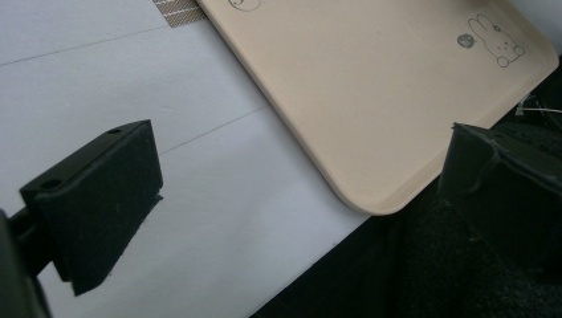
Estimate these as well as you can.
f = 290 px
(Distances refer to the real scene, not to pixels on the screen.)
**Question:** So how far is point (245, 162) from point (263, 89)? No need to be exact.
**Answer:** 2 inches.

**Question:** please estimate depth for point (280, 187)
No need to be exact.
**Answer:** 7 inches.

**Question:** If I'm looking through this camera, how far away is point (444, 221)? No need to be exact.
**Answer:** 9 inches.

